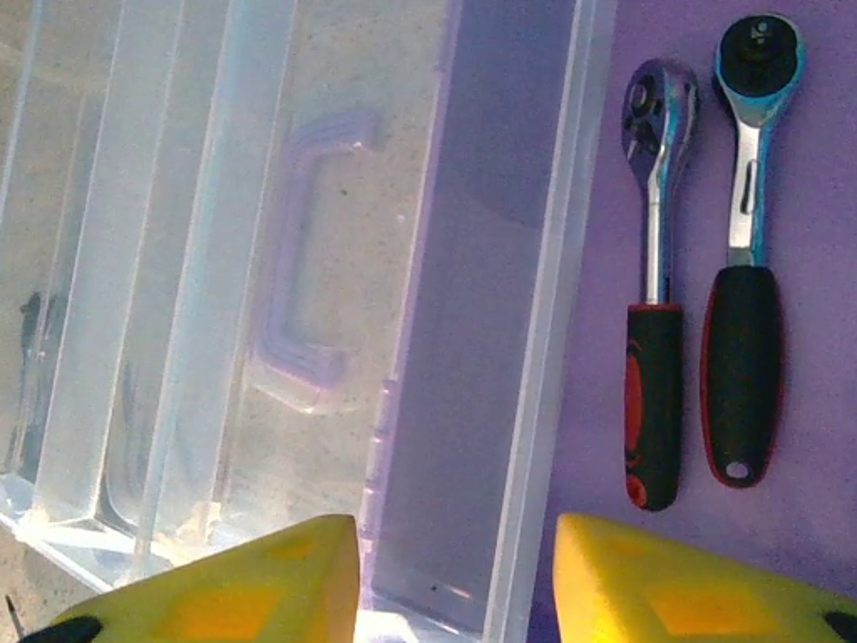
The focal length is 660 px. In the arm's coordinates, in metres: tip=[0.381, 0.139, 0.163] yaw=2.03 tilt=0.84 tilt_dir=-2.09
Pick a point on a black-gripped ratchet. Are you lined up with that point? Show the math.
Black-gripped ratchet: at (742, 374)
Going straight down, the gripper lands at: (692, 484)
Gap right in the picture ≈ 0.021 m
Gap up in the picture ≈ 0.033 m
Picture right, in the arm's axes = (cos(yaw), sin(yaw)) = (cos(2.03), sin(2.03)) = (-0.443, 0.896)
Picture up, in the arm's axes = (-sin(yaw), cos(yaw)) = (-0.896, -0.443)
Move = gap right × picture right + gap up × picture up = 0.021 × (-0.443, 0.896) + 0.033 × (-0.896, -0.443) = (-0.039, 0.004) m
Target = tip + move = (0.381, 0.139) + (-0.039, 0.004) = (0.342, 0.143) m
Length of the move = √((-0.039)² + 0.004²) = 0.039 m
Lined up (within 0.02 m)? 0.039 ≥ 0.02, so no
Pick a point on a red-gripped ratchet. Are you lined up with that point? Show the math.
Red-gripped ratchet: at (655, 399)
Going straight down, the gripper lands at: (692, 484)
Gap right in the picture ≈ -0.005 m
Gap up in the picture ≈ 0.027 m
Picture right, in the arm's axes = (cos(yaw), sin(yaw)) = (cos(2.03), sin(2.03)) = (-0.443, 0.896)
Picture up, in the arm's axes = (-sin(yaw), cos(yaw)) = (-0.896, -0.443)
Move = gap right × picture right + gap up × picture up = -0.005 × (-0.443, 0.896) + 0.027 × (-0.896, -0.443) = (-0.022, -0.016) m
Target = tip + move = (0.381, 0.139) + (-0.022, -0.016) = (0.359, 0.123) m
Length of the move = √((-0.022)² + (-0.016)²) = 0.027 m
Lined up (within 0.02 m)? 0.027 ≥ 0.02, so no
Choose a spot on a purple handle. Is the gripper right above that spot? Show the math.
Purple handle: at (283, 253)
Going straight down, the gripper lands at: (692, 484)
Gap right in the picture ≈ -0.190 m
Gap up in the picture ≈ 0.108 m
Picture right, in the arm's axes = (cos(yaw), sin(yaw)) = (cos(2.03), sin(2.03)) = (-0.443, 0.896)
Picture up, in the arm's axes = (-sin(yaw), cos(yaw)) = (-0.896, -0.443)
Move = gap right × picture right + gap up × picture up = -0.190 × (-0.443, 0.896) + 0.108 × (-0.896, -0.443) = (-0.013, -0.218) m
Target = tip + move = (0.381, 0.139) + (-0.013, -0.218) = (0.368, -0.079) m
Length of the move = √((-0.013)² + (-0.218)²) = 0.218 m
Lined up (within 0.02 m)? 0.218 ≥ 0.02, so no
